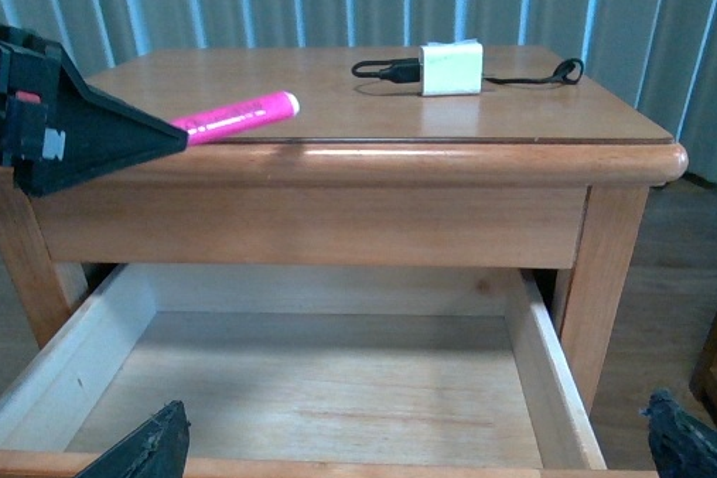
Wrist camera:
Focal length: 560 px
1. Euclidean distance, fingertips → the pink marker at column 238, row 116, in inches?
9.4 in
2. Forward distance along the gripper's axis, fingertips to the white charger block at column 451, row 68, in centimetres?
39.2 cm
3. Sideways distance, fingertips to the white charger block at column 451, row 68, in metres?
right 0.060 m
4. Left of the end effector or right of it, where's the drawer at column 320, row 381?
left
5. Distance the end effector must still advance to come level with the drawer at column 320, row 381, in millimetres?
284 mm
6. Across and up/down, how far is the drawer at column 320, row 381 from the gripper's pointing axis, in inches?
left 1.7 in and down 8.8 in
